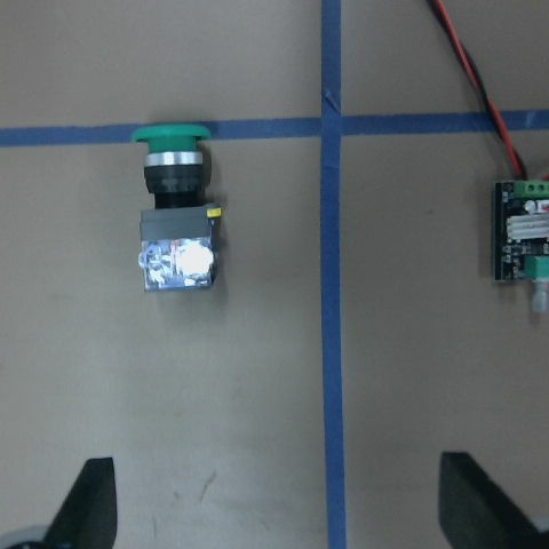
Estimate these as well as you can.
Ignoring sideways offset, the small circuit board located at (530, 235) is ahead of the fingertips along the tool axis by 10.9 centimetres.
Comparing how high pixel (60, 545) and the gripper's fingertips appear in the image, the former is lower.
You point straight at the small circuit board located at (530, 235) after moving 13.3 centimetres right and 6.6 centimetres up.
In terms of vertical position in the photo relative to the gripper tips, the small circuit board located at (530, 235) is further up.
